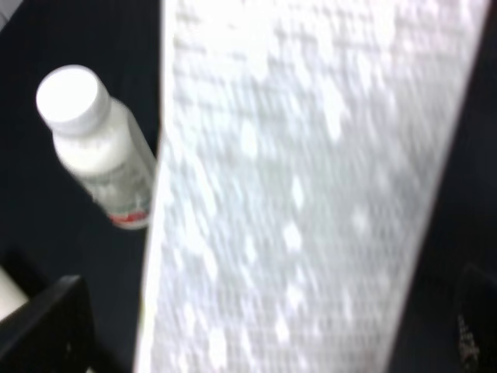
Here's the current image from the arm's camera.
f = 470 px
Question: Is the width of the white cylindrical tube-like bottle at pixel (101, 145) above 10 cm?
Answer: No.

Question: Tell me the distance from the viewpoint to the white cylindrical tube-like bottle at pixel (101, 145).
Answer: 30.5 cm.

